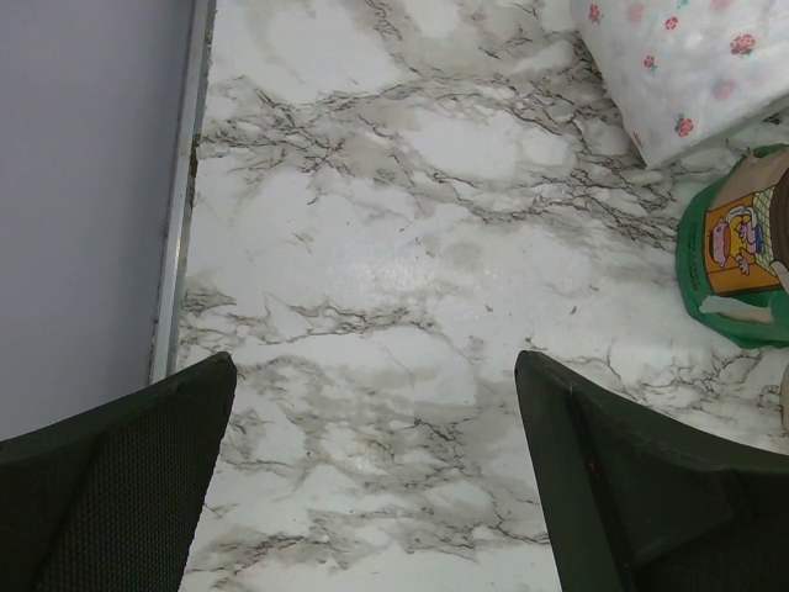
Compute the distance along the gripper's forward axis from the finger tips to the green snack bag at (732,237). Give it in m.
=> 0.101 m.
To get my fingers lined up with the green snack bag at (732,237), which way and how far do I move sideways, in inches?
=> Right by 7.1 in.
